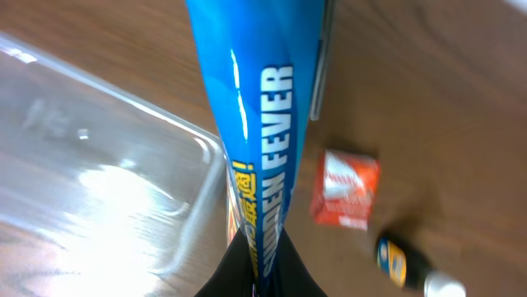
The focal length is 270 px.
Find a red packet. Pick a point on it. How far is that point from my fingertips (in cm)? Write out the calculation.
Where the fingertips would meet: pixel (260, 245), depth ~ 9.5 cm
Red packet: pixel (347, 180), depth ~ 31.5 cm
Ahead = object depth - fingertip depth = 31.5 - 9.5 = 22.0 cm
Right of the fingertips ~ 10.2 cm
Down from the fingertips ~ 0.4 cm
Straight-line distance = sqrt(ahead**2 + right**2 + down**2) = sqrt(22.0**2 + 10.2**2 + 0.4**2) = 24.3 cm
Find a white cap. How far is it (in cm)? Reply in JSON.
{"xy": [441, 285], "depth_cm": 25.9}
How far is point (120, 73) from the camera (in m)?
0.306
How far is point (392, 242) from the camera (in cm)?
34.8
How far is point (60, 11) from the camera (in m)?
0.294
